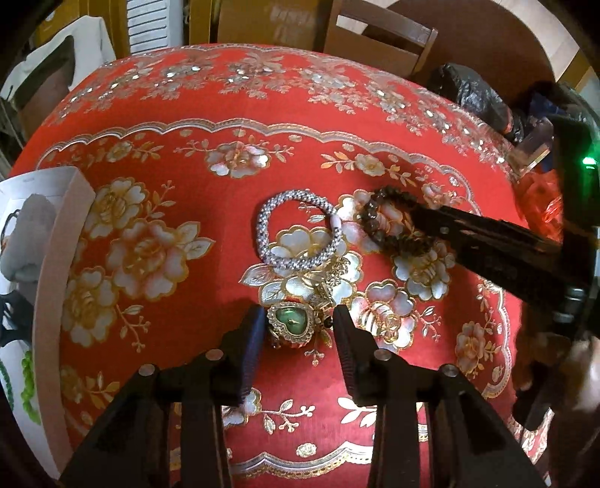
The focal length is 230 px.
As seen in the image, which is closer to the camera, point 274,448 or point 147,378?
point 147,378

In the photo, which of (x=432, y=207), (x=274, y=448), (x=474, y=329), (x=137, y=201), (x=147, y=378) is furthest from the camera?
(x=432, y=207)

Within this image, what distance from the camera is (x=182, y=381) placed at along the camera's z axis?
67mm

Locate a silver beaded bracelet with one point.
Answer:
(296, 235)

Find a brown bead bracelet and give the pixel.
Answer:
(390, 225)

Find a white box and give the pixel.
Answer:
(56, 263)

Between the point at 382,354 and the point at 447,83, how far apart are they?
783mm

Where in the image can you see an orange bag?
[543, 199]

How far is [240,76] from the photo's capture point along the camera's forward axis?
8.86 inches

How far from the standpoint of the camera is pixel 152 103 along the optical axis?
0.180 metres

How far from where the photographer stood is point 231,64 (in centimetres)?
23.8

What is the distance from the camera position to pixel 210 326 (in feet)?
0.392

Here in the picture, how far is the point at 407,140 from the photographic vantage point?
237mm

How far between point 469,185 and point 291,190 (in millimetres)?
254

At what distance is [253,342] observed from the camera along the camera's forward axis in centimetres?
9.4

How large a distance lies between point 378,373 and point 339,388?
0.063 metres

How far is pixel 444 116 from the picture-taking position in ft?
1.047

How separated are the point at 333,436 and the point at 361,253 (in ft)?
0.411

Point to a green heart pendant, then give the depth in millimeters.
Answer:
[291, 323], 120 millimeters

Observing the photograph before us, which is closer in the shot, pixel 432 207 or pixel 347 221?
pixel 347 221

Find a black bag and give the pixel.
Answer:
(476, 94)

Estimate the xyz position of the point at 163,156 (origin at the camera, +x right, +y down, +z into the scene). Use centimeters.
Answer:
(-11.4, -7.9, 15.6)

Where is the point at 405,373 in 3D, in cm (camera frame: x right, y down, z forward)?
(3.6, 4.2, 6.6)
